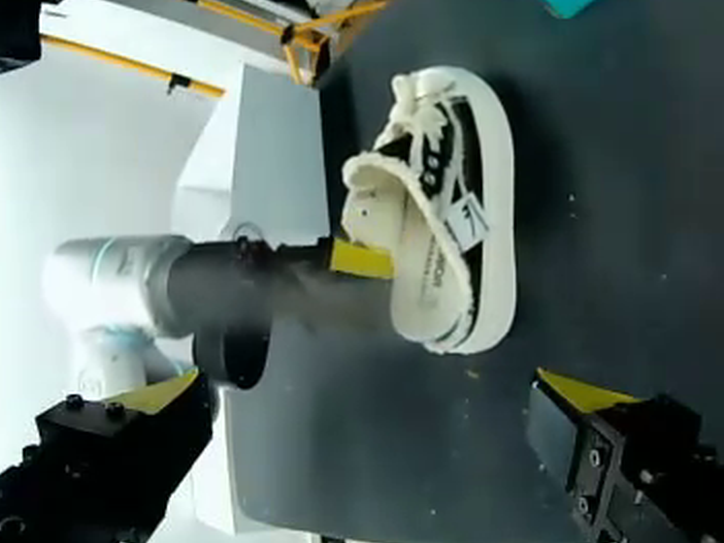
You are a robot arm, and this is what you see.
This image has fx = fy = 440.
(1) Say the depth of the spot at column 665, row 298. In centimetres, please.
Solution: The depth is 22.5 centimetres.
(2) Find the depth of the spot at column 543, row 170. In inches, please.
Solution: 12.5 inches from the camera.
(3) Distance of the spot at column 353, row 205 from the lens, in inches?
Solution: It's about 13.8 inches away.
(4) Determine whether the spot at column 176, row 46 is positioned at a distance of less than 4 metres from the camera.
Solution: Yes
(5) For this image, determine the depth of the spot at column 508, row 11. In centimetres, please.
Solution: Roughly 36.3 centimetres from the viewpoint.
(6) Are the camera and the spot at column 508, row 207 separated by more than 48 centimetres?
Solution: No
